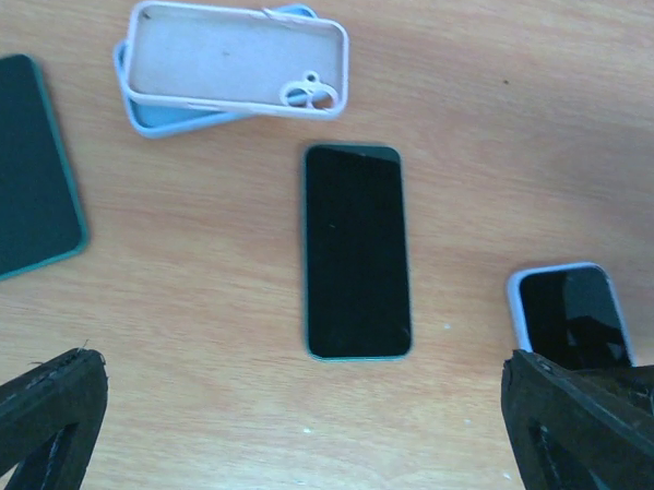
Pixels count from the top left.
[request] Given that the light blue case at pixel <153, 121> won't move, must the dark phone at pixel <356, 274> go left or right to reach it?
[reply] left
[request] Which way, up or down in the image, would the light blue case at pixel <153, 121> have to slide to end up at the dark phone?
[reply] down
[request] If the camera-carrying gripper advances 0.1 metres, do the fingertips travel past the point even with the dark phone?
[reply] no
